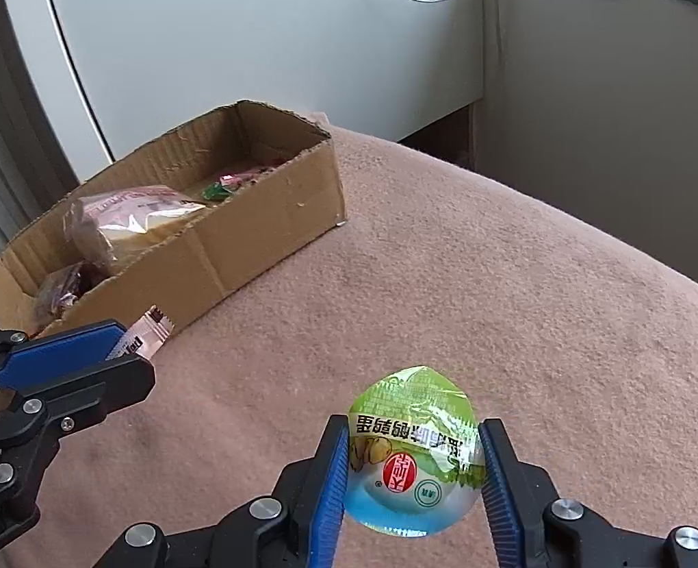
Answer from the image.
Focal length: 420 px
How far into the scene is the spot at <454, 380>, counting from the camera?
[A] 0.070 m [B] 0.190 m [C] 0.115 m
B
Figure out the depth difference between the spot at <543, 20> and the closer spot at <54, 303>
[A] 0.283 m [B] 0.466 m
A
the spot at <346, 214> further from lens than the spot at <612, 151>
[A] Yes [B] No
B
